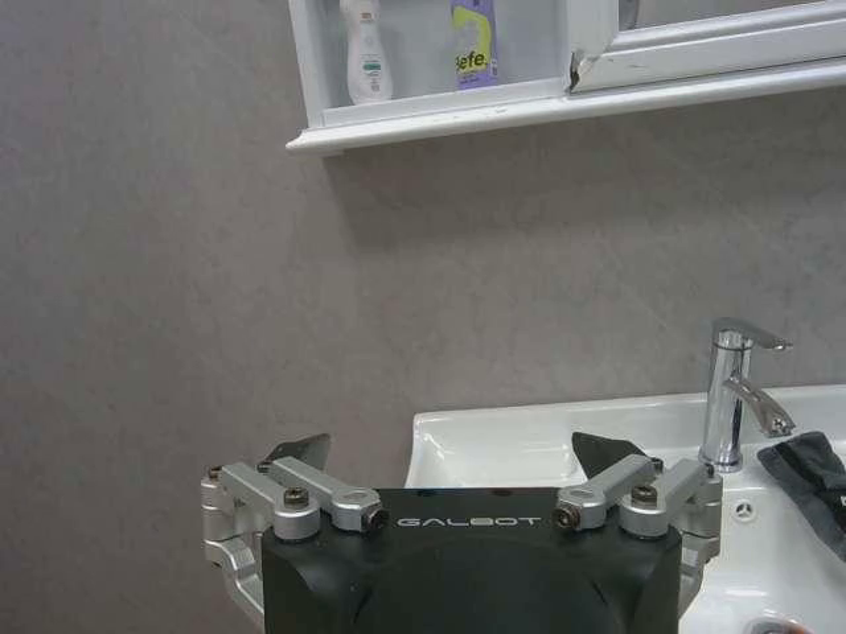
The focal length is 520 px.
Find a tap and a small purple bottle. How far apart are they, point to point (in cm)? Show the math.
Tap: at (735, 336), depth ≈ 57.7 cm
Small purple bottle: at (473, 23), depth ≈ 52.7 cm
Gap in the image plane ≈ 43.9 cm
Depth gap = 57.7 - 52.7 = 5.0 cm
Distance = √(gap in the image plane² + depth gap²) = √(43.9² + 5.0²) = 44.2 cm
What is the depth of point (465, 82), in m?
0.540
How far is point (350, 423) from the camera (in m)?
0.766
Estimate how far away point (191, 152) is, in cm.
67.9
